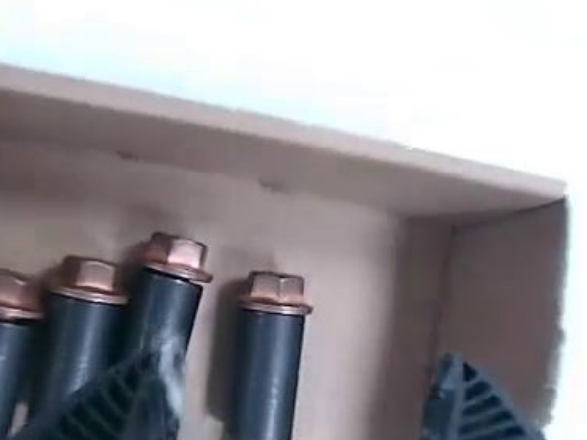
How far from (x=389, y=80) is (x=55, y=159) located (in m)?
0.09

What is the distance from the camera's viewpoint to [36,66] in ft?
0.57

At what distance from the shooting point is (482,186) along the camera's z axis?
0.507ft

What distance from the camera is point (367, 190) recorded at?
172mm

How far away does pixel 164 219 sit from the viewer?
0.584 ft

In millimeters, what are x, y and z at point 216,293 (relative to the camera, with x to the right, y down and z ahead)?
(-20, 19, 181)

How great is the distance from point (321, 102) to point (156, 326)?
0.240 ft

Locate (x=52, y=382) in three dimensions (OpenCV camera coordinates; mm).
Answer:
(-55, 38, 158)

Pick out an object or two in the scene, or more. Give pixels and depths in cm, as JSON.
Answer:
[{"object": "box", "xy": [181, 139], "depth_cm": 15.0}]

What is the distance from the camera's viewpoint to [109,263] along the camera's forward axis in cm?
16.7

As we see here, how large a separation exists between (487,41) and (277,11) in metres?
0.06

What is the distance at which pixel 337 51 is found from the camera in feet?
0.63

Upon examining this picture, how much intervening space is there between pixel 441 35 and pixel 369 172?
0.206ft

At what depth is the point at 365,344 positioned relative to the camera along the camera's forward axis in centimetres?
18.9

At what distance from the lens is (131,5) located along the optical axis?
0.18m
